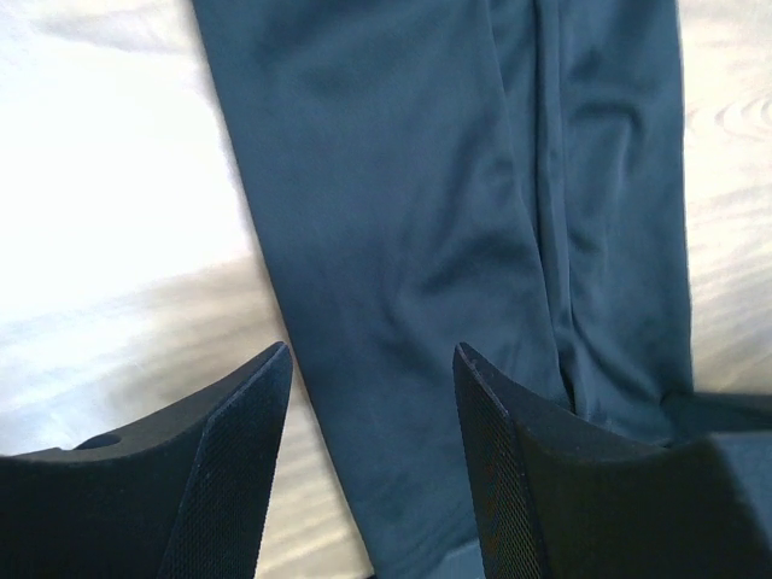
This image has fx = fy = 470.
Would the gripper have to move left or right to meet the black cloth at pixel (462,171)?
right
